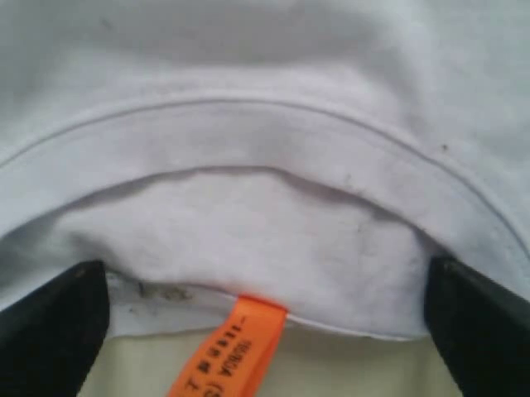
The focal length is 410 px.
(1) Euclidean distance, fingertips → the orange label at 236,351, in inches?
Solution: Approximately 1.1 in
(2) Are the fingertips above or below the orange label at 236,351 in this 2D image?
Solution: Above
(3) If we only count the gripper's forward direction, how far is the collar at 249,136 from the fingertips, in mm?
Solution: Approximately 7 mm
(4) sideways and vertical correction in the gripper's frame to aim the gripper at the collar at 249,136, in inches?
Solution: 0.2 in left and 1.7 in up
